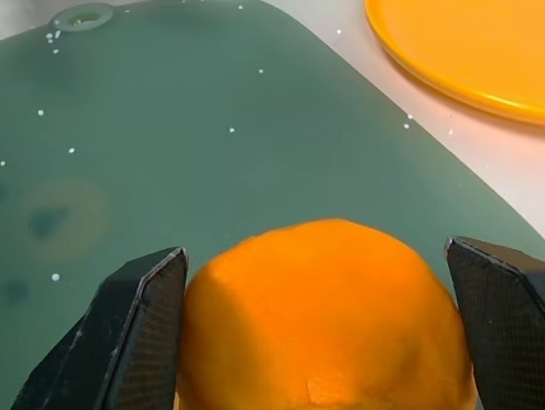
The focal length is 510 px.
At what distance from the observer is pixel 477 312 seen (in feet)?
0.286

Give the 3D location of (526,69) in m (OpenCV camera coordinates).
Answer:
(0.121, -0.064, 0.242)

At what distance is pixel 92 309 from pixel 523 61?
0.801 ft

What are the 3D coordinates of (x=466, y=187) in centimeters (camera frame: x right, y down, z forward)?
(7.5, -0.7, 19.6)

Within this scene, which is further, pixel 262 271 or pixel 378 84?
pixel 378 84

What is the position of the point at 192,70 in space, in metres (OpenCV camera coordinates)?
(-0.041, -0.068, 0.261)

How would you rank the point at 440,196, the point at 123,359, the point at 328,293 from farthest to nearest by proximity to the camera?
the point at 440,196 → the point at 328,293 → the point at 123,359

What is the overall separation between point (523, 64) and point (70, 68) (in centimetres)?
22.9

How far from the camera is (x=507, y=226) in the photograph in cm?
18.1

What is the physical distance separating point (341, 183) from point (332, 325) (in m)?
0.123

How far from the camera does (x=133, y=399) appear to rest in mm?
64

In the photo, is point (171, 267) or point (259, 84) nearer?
point (171, 267)

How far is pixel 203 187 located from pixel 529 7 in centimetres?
21.4

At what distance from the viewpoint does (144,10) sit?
30.9 cm

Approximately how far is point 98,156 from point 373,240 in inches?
6.15

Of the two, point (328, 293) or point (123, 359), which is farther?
point (328, 293)

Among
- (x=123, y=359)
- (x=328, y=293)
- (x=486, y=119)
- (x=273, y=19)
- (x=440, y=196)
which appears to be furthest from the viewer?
(x=273, y=19)

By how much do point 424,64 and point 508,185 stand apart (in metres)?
0.075

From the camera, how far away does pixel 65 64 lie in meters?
0.271

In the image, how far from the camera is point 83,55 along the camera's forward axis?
27.6cm

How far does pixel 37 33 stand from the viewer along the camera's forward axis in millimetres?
295

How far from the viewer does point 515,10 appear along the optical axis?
0.283 metres

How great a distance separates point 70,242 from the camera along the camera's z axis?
0.186 m
